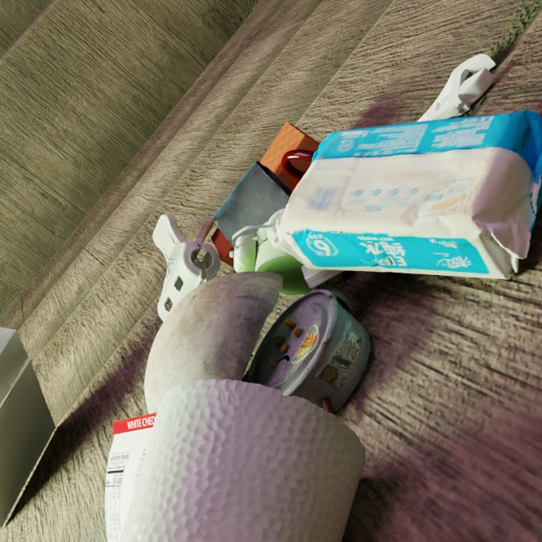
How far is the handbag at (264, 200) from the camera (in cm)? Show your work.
Edges: (309, 135), (217, 251)
True size ≈ 17.8 cm
Apparent size = √((309 − 217)² + (251 − 135)²) = 148 px
Focal length ≈ 750 px
Distance = focal length × true size ÷ apparent size = 750 × 17.8 ÷ 148 = 90.2 cm
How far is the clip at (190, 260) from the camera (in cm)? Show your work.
Edges: (159, 216), (166, 318)
True size ≈ 12.0 cm
Apparent size = √((166 − 159)² + (318 − 216)²) = 102 px
Distance = focal length × true size ÷ apparent size = 750 × 12.0 ÷ 102 = 88.2 cm
